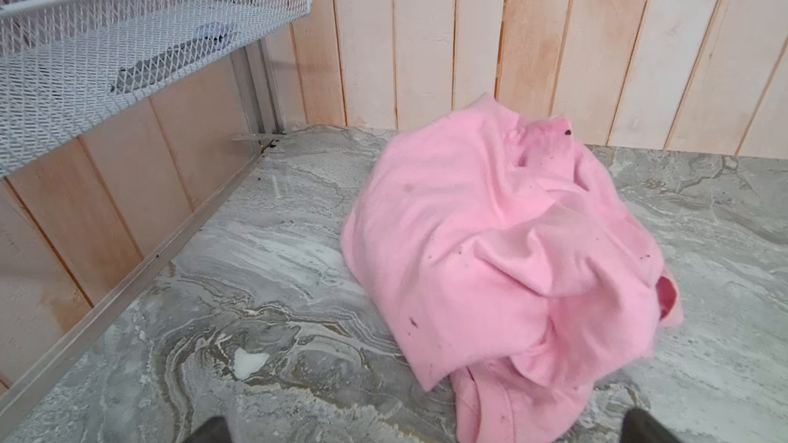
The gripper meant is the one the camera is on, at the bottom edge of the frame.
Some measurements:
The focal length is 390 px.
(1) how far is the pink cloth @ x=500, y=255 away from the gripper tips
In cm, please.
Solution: 12.0 cm
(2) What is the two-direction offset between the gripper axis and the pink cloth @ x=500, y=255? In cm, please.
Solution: right by 4.1 cm / down by 2.4 cm
